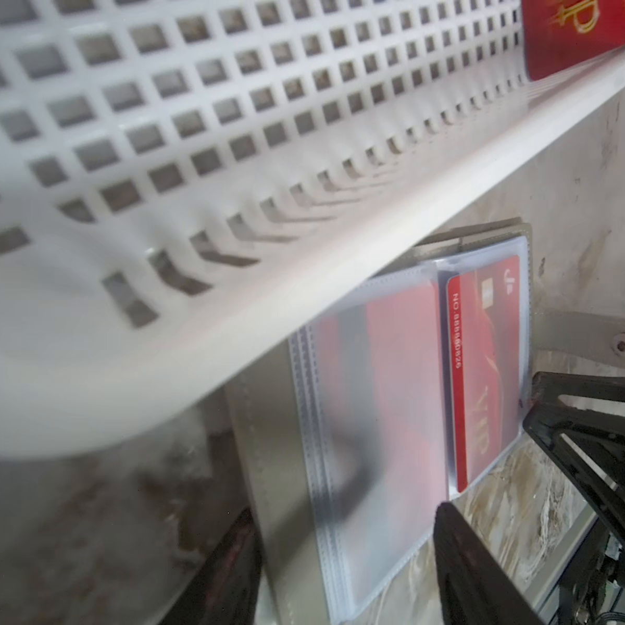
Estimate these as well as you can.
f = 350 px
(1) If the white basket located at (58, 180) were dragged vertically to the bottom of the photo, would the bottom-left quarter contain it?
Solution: Yes
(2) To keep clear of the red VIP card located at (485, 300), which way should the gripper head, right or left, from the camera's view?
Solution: Left
